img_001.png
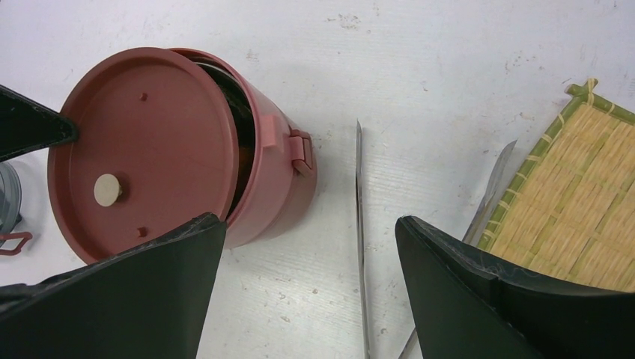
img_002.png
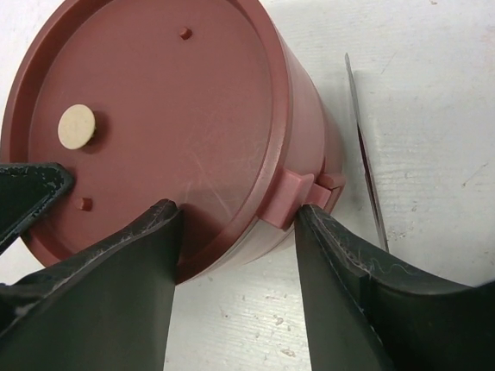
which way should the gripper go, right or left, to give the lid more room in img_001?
right
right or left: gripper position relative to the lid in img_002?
right
